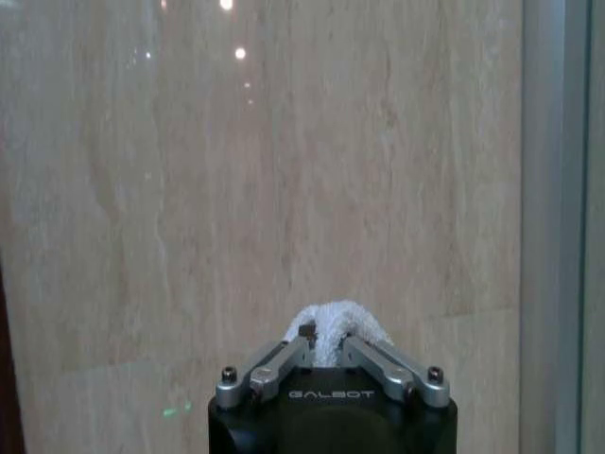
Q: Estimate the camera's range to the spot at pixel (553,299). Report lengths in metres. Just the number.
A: 0.263
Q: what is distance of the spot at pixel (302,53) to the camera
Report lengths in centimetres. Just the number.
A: 24.2
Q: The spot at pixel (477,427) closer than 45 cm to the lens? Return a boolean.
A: true
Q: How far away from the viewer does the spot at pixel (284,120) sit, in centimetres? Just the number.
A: 24.4
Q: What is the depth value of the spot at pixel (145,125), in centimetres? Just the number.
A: 23.3
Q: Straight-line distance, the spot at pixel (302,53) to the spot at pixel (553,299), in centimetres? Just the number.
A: 26.2
